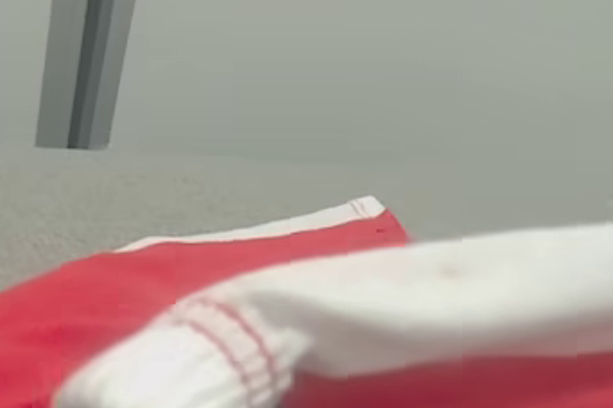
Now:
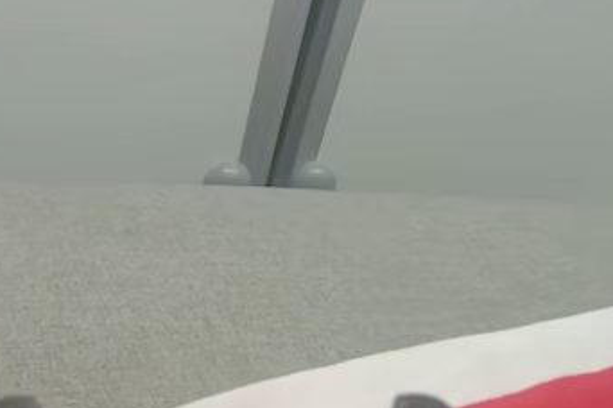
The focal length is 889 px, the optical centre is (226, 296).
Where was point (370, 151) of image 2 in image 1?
[157, 136]
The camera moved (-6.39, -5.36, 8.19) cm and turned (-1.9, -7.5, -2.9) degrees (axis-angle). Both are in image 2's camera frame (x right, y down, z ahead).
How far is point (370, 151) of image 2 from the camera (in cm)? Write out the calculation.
Same point in image 1: (157, 136)
Lens distortion: small
With the camera's turn undone = (157, 136) rotated by (1.9, 7.5, 2.9) degrees = (282, 105)
Parallax in x = 282 − 370 = -88 px
Pixels from centre = 282 − 226 = 56 px
Depth = (focal length × move right − pixels from centre × move ahead) / parallax = (889 × (-6.39) − 56 × 8.19) / (-88) = (-5680.71 − 458.64) / (-88) = -6139.35 / (-88) = 69.8 cm
